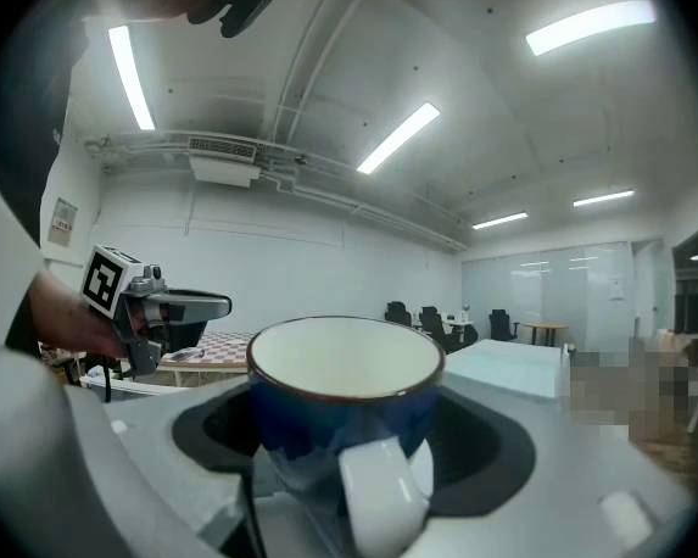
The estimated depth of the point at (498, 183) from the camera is 11.0 feet.
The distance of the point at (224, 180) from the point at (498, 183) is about 18.2 feet.
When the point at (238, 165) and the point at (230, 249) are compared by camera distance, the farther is the point at (230, 249).
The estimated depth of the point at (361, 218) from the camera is 12.9 feet.
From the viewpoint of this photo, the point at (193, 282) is 7.8 feet away.
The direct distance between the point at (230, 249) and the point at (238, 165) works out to 4.3 feet.
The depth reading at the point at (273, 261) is 9.9 feet.
